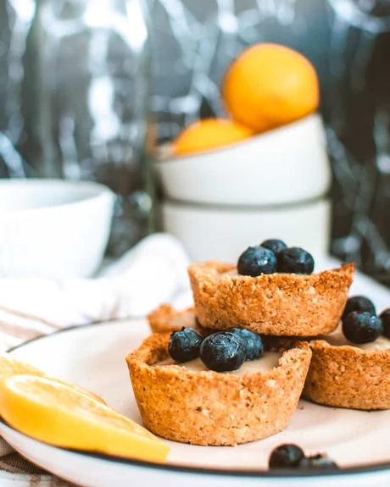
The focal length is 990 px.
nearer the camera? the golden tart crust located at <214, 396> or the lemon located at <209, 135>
The golden tart crust.
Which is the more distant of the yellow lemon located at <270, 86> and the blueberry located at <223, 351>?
The yellow lemon.
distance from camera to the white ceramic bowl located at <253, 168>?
0.612 metres.
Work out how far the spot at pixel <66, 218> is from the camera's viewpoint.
0.535 metres.
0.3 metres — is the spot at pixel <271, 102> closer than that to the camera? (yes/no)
No.
